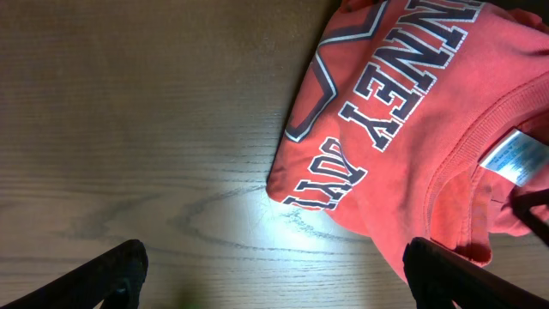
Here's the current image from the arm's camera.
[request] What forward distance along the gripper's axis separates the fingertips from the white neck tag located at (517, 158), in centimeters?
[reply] About 9.7 cm.
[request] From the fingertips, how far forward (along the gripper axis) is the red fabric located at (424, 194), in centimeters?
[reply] About 9.8 cm.
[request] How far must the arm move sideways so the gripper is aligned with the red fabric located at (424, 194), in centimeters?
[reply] Right 10.8 cm.
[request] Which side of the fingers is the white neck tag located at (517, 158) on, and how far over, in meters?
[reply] Right 0.165 m.
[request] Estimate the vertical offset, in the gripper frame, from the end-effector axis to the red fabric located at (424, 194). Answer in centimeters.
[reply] Down 4.2 cm.
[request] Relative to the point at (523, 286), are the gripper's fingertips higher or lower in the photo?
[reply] Higher.
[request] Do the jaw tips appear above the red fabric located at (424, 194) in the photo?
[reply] No.
